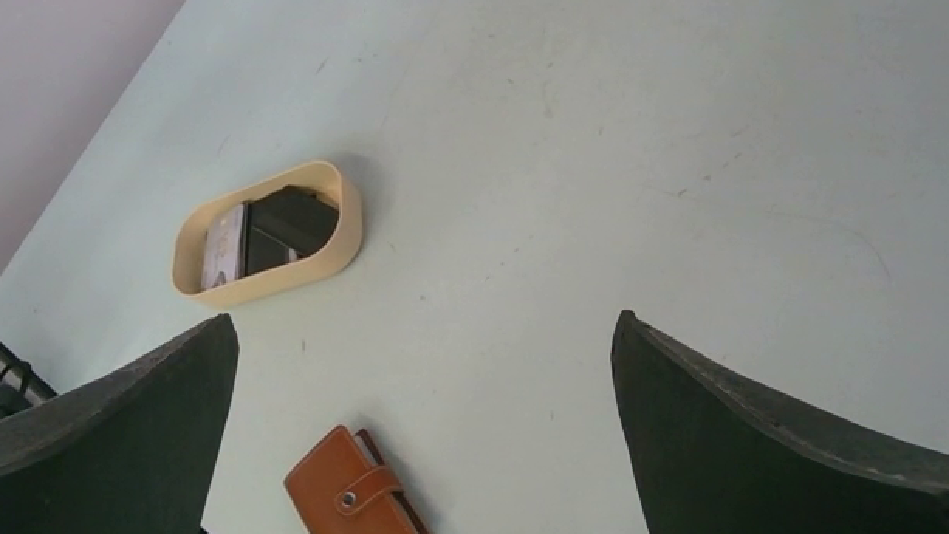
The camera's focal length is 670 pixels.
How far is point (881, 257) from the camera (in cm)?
40.7
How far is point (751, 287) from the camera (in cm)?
43.3
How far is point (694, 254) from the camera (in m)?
0.46
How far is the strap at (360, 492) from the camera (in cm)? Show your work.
Real span ≈ 4.5 cm
Edge pixels: (336, 505), (394, 475)
Span in pixels = √((394 − 336)² + (505 − 475)²) = 65 px
Distance from the camera = focal length × real span / span in pixels = 670 × 4.5 / 65 = 46.4 cm
